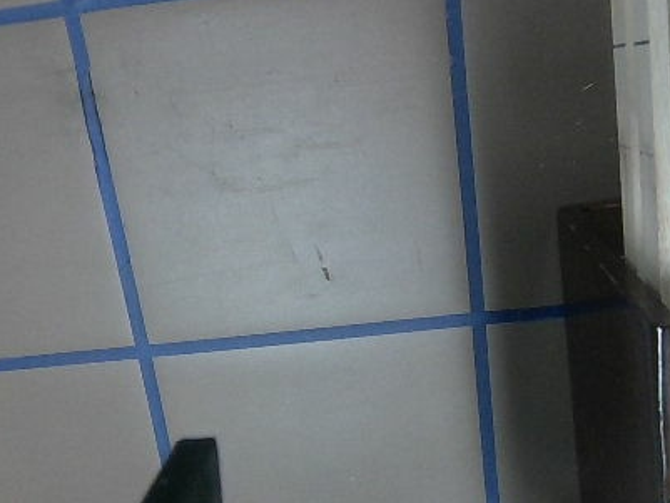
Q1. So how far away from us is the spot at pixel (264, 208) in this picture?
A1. Around 52.0 cm.

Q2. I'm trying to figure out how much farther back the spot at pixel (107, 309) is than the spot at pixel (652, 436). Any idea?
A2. Around 21.2 cm.

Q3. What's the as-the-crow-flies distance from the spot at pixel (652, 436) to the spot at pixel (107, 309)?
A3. Around 36.6 cm.

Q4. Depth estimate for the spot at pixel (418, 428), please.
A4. Around 54.7 cm.

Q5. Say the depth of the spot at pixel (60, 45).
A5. Around 50.6 cm.

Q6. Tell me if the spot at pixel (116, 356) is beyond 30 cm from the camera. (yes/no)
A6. Yes.

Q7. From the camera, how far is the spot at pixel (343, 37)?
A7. Around 49.0 cm.

